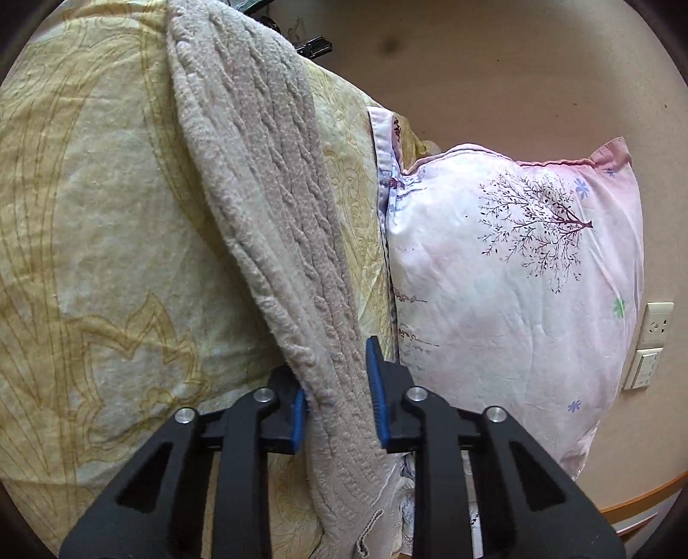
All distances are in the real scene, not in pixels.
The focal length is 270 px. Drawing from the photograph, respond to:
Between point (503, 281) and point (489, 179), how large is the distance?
0.092m

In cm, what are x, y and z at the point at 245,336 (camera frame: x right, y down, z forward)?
(-3.7, 2.1, 9.6)

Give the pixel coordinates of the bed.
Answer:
(86, 257)

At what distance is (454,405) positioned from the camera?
21.8cm

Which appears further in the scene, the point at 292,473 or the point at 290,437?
the point at 292,473

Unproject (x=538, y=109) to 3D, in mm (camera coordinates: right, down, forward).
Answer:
(295, -258, 248)

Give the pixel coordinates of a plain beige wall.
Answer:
[494,72]

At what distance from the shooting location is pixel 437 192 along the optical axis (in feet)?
0.711

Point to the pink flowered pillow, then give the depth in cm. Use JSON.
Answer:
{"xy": [516, 301], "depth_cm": 18.5}

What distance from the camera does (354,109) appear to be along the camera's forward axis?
7.61 inches

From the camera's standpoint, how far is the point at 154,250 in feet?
0.215

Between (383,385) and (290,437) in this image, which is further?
(383,385)

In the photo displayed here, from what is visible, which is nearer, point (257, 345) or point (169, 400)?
point (169, 400)

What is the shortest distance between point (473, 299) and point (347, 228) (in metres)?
0.118

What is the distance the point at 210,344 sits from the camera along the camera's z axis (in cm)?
8.3

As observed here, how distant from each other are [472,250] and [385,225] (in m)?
0.079

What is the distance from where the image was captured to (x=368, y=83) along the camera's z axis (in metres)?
0.346

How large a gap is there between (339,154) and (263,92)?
0.264 ft

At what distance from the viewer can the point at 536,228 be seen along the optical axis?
177 mm

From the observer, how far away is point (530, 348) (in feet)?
0.600
